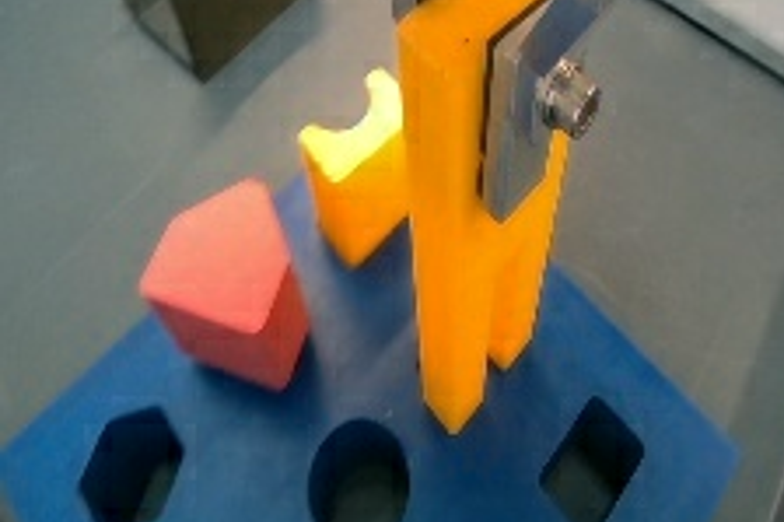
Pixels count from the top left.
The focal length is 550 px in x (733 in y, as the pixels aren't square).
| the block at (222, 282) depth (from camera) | 20.9 cm |
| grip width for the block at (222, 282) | 5.4 cm |
